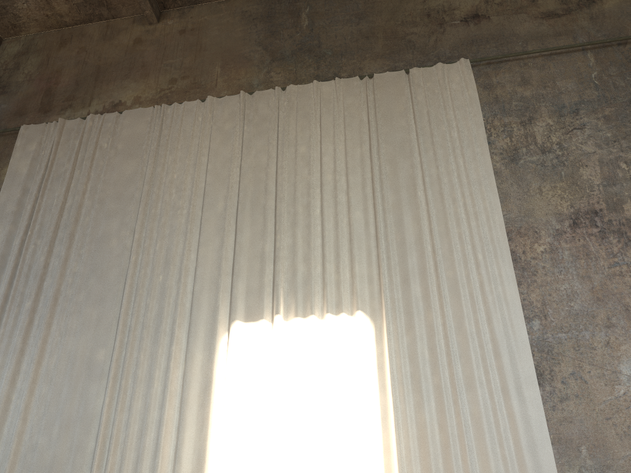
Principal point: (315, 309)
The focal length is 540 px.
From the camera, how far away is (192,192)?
8.07 meters

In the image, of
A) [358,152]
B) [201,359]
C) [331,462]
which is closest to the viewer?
[331,462]

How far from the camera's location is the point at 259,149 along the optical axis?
8285 mm

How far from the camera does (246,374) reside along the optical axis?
6620 mm

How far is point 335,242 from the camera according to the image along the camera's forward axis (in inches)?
286

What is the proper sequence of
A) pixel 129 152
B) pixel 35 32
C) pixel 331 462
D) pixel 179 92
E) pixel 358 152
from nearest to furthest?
pixel 331 462 → pixel 358 152 → pixel 129 152 → pixel 179 92 → pixel 35 32

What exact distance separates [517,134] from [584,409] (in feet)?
13.4

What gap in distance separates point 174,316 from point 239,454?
2.11m

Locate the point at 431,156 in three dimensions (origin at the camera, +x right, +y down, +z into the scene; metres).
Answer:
(1.64, -2.18, 7.67)

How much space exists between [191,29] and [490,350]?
8266mm

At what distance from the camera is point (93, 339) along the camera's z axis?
7.22 metres

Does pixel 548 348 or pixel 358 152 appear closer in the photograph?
pixel 548 348

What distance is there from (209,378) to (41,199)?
4453mm

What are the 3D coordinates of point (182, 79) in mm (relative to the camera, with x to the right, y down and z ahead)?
(-2358, -4085, 9616)

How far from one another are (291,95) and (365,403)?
525cm

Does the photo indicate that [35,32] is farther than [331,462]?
Yes

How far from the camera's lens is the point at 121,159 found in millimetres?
8703

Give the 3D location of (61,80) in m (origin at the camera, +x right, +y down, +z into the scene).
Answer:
(-4.77, -4.31, 10.20)

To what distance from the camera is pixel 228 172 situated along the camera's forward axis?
818 centimetres

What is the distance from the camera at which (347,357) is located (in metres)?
6.48

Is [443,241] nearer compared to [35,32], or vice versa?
[443,241]

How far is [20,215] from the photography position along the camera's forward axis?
8.56m

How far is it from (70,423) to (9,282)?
2578 mm
